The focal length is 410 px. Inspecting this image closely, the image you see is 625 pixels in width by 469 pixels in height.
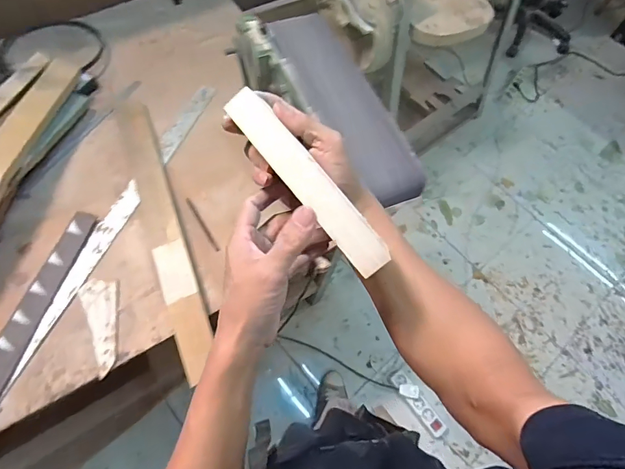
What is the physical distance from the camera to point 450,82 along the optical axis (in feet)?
6.044

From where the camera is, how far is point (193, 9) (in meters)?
1.083

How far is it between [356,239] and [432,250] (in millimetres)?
1392

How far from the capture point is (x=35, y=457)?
1.144m

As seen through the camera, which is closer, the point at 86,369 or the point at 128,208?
the point at 86,369

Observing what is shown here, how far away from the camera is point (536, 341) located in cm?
154.9

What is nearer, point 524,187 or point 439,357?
point 439,357

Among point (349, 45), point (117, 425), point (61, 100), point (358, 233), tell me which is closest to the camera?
point (358, 233)

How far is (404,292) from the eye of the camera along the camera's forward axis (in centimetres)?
40.5

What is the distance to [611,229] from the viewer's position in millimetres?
1779

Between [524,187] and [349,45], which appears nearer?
[349,45]

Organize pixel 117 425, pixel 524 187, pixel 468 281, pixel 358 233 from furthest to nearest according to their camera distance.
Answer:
pixel 524 187
pixel 468 281
pixel 117 425
pixel 358 233

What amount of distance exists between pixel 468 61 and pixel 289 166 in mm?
2012

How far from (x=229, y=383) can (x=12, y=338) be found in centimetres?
56.3

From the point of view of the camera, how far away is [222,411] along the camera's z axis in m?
0.324

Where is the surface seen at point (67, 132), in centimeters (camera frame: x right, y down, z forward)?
(-53.0, -22.1, 85.1)

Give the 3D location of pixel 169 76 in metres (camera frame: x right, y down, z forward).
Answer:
(-0.362, -0.399, 1.005)

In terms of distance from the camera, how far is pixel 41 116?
0.805 meters

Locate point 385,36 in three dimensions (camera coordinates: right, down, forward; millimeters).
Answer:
(182, -502, 1038)

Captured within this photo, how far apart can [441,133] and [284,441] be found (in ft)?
5.345

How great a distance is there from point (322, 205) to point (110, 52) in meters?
0.913

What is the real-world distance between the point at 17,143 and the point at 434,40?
110.7cm

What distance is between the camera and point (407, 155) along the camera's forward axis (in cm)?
61.8
